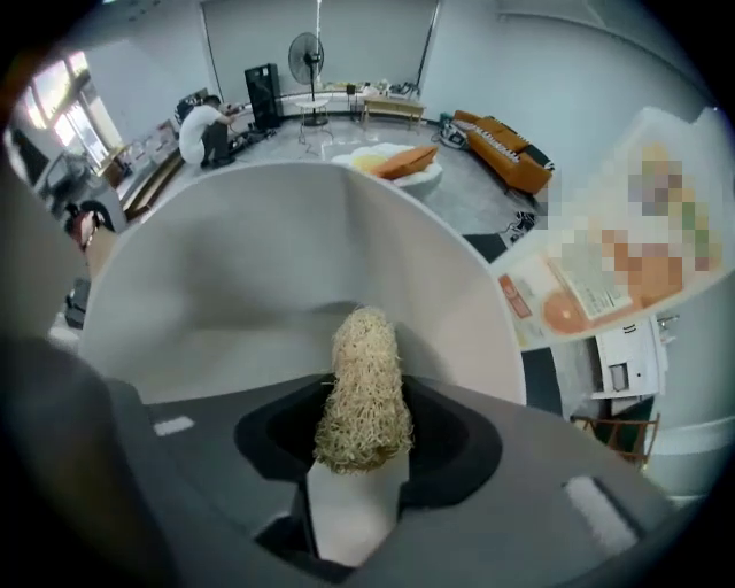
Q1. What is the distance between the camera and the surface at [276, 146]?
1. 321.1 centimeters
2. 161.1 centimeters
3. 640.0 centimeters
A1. 2

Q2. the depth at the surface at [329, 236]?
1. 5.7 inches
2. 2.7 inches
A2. 1

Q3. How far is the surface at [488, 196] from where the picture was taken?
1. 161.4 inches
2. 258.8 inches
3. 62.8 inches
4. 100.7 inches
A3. 3

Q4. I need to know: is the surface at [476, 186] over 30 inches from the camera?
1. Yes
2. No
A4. 1

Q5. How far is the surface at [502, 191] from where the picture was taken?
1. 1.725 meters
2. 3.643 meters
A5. 1

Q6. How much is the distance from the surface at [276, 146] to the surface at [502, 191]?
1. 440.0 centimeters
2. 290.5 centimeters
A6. 2

